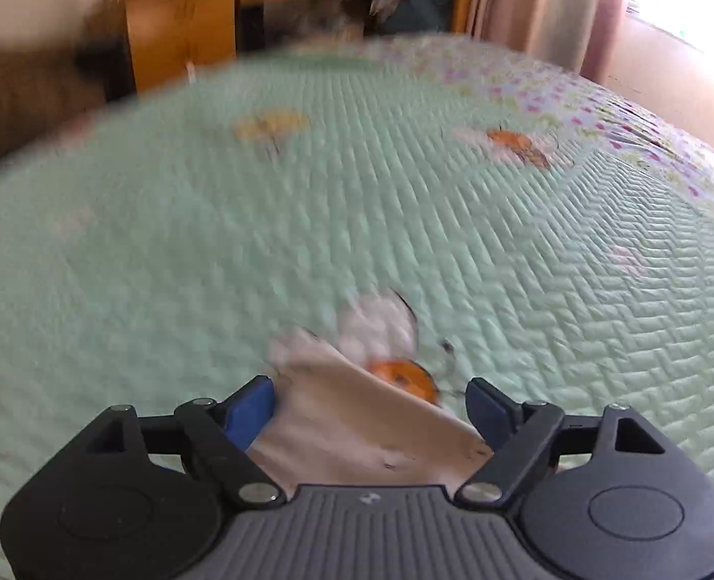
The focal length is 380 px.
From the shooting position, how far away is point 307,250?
0.271 m

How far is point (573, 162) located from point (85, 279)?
56.0 centimetres

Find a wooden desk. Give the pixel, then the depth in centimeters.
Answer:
(183,27), 93.7 centimeters

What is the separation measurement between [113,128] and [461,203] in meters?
0.481

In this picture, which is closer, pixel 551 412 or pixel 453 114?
pixel 551 412

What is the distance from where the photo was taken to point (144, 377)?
7.52 inches

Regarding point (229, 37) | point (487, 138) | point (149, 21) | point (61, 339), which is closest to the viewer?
point (61, 339)

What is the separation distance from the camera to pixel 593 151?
18.69 inches

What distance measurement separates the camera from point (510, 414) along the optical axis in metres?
0.093

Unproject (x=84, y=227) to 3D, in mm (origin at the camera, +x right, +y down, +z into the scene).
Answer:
(-254, -58, 283)

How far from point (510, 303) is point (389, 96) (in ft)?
1.353

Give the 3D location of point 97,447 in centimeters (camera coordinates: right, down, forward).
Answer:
(-5.9, 3.5, 6.5)

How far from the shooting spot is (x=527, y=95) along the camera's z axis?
0.652 m

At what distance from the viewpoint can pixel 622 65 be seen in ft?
4.419

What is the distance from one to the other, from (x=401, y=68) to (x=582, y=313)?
62.3 centimetres

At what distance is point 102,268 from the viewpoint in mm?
251

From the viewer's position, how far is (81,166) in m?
0.358

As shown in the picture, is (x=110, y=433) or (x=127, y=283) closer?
(x=110, y=433)
